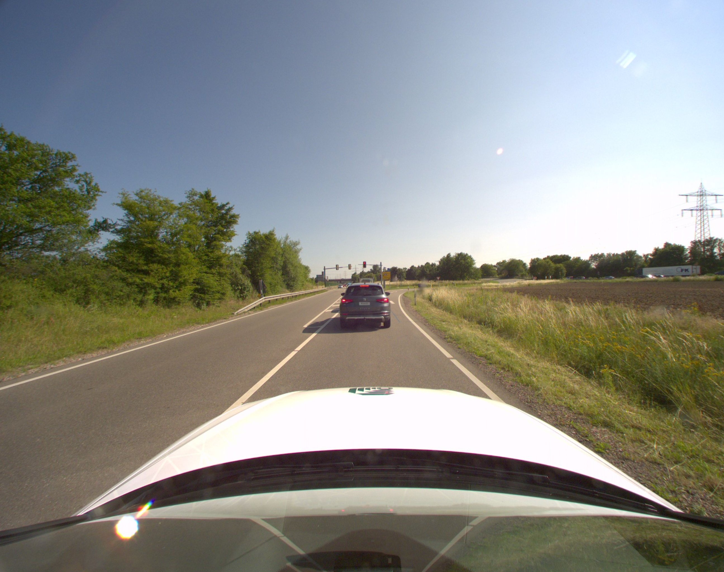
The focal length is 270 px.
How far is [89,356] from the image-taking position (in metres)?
6.31

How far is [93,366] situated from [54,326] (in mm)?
4949

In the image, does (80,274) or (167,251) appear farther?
(167,251)

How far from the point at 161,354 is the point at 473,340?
297 inches

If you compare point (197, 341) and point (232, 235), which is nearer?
point (197, 341)

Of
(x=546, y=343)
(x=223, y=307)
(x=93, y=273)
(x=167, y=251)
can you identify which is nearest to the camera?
(x=546, y=343)

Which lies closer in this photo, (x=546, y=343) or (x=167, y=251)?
(x=546, y=343)

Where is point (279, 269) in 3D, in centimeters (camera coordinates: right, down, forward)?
(-1235, -208, 3802)

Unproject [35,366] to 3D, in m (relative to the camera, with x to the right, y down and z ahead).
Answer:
(-6.80, 1.66, 5.55)

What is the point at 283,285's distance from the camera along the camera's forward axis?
39.0 metres

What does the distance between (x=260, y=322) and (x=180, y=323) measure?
299 centimetres

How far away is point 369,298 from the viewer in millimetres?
9034

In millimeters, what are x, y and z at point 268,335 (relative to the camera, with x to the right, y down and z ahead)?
(-3136, 1589, 8615)

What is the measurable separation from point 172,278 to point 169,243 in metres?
1.98

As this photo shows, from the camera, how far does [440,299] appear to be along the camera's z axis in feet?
60.9

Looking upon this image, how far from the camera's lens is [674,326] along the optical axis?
5.58 meters

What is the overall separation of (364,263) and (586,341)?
54928mm

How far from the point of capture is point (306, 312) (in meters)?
15.2

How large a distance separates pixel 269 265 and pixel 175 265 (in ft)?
46.7

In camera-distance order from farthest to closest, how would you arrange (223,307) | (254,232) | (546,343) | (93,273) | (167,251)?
(254,232), (223,307), (167,251), (93,273), (546,343)

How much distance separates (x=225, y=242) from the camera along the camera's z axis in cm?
1815

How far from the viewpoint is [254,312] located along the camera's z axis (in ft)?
52.5

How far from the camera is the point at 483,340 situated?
7130mm
